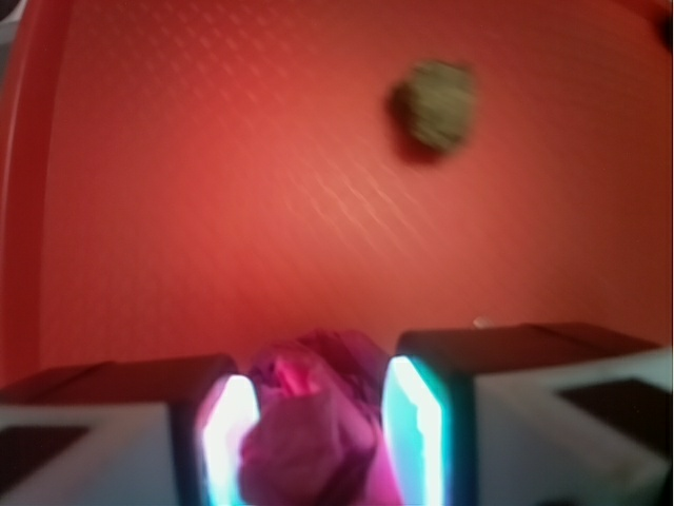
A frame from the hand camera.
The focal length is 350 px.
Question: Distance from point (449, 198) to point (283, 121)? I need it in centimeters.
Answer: 7.9 centimeters.

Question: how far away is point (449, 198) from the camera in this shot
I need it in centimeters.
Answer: 15.2 centimeters.

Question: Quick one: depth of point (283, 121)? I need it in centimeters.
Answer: 14.7 centimeters.

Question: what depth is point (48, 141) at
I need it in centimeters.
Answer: 14.1 centimeters.

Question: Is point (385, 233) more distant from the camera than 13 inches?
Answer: No.

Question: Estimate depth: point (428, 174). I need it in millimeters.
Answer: 151 millimeters.

